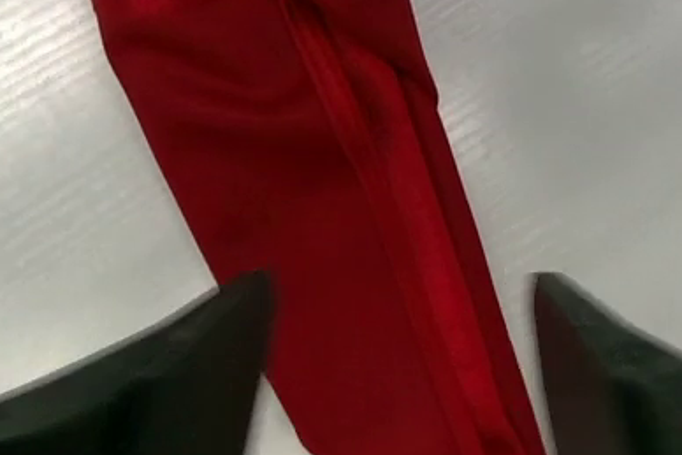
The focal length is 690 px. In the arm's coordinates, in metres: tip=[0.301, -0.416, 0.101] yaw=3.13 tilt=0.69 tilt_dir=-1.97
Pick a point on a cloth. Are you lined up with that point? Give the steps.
Cloth: pixel (255, 20)
Spot straight below the gripper: (338, 203)
Offset right in the picture ≈ -0.023 m
Offset up in the picture ≈ 0.057 m
Picture right, in the arm's axes = (cos(yaw), sin(yaw)) = (cos(3.13), sin(3.13)) = (-1.000, 0.012)
Picture up, in the arm's axes = (-sin(yaw), cos(yaw)) = (-0.012, -1.000)
Move = offset right * picture right + offset up * picture up = -0.023 * (-1.000, 0.012) + 0.057 * (-0.012, -1.000) = (0.022, -0.057) m
Goal = tip + move = (0.301, -0.416) + (0.022, -0.057) = (0.323, -0.473) m
Length of the move = sqrt(0.022^2 + (-0.057)^2) = 0.061 m
Lined up (within 0.02 m)? 0.061 >= 0.02, so no
